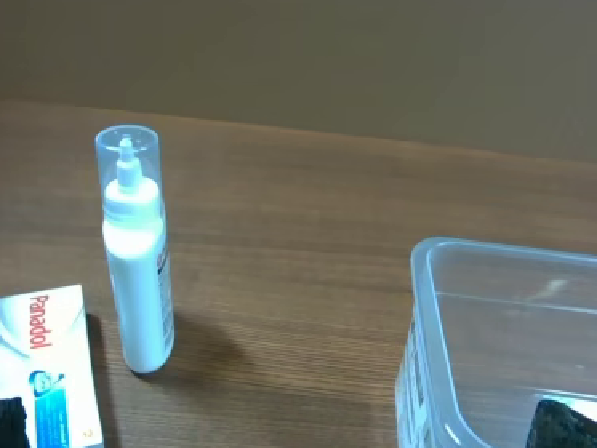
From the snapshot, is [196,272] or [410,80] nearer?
[196,272]

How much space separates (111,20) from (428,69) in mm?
346

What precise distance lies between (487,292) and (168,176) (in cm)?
33.0

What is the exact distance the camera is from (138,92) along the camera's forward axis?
602mm

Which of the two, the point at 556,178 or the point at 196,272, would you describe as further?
the point at 556,178

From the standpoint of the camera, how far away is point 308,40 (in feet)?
1.836

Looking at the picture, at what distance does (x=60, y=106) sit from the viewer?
2.031ft

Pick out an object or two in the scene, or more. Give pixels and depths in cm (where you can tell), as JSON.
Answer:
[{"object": "Panadol box", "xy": [52, 384], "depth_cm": 25.8}, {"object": "small clear bottle", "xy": [136, 258]}]

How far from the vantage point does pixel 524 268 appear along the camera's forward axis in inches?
10.69

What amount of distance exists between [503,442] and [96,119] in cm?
52.9

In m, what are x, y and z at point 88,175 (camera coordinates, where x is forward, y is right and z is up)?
(0.493, -0.202, 0.047)

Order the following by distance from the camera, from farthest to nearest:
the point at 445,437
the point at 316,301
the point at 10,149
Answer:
the point at 10,149, the point at 316,301, the point at 445,437

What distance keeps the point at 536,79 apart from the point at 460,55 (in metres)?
0.089

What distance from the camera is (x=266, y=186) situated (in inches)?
19.99

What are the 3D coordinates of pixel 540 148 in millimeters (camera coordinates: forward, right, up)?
(613, 280, 88)

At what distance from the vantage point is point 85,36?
56.9cm

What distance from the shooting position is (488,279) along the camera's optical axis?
27.6 cm

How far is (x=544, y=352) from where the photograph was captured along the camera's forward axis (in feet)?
1.056
